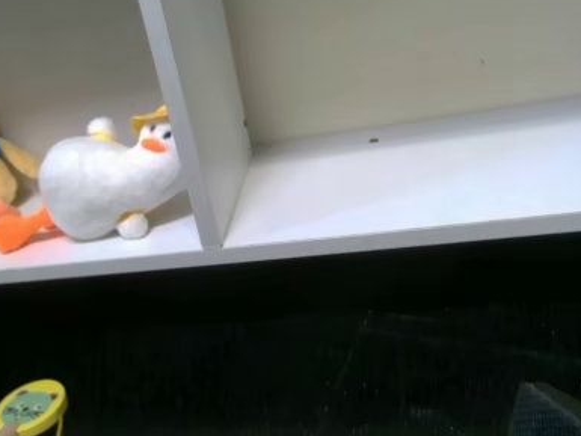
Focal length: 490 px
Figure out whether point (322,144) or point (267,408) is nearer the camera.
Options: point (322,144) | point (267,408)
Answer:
point (267,408)
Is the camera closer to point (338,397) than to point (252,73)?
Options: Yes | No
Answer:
Yes
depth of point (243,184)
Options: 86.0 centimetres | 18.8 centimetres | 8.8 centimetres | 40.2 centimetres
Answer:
40.2 centimetres
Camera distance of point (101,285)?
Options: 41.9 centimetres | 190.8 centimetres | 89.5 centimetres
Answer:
41.9 centimetres
